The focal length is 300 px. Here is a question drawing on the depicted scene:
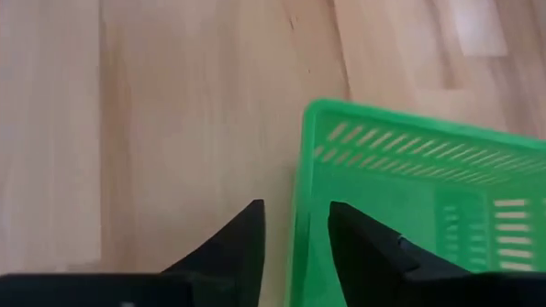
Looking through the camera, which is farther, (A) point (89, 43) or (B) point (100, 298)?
(A) point (89, 43)

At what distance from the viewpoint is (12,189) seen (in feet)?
0.42

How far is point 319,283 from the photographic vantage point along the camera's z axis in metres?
0.14

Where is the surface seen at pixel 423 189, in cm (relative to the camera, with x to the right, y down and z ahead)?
(8.5, 2.0, 16.7)

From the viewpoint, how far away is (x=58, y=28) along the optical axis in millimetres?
150

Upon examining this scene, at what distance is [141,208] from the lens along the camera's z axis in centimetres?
13.9

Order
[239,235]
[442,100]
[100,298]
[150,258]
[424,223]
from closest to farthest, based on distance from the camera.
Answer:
[100,298] < [239,235] < [150,258] < [424,223] < [442,100]

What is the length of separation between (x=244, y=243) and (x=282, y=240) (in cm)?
8.3

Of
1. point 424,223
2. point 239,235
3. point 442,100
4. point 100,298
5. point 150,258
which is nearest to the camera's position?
point 100,298

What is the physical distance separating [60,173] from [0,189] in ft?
0.08

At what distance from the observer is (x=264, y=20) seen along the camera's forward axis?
17.8 cm

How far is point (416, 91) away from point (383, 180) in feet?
0.23

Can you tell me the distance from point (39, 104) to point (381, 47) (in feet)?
0.63

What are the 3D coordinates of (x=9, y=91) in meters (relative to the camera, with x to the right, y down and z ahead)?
(-0.123, -0.029, 0.138)

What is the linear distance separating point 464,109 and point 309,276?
15.0 cm

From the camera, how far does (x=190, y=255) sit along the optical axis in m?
0.07

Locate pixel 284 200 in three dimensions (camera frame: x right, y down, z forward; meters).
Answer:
(0.006, 0.024, 0.155)

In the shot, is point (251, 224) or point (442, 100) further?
point (442, 100)

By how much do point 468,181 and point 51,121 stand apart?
0.710 ft

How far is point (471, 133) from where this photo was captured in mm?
115

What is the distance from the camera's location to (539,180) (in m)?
0.15

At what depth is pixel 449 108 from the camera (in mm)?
194

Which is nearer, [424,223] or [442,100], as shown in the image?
[424,223]
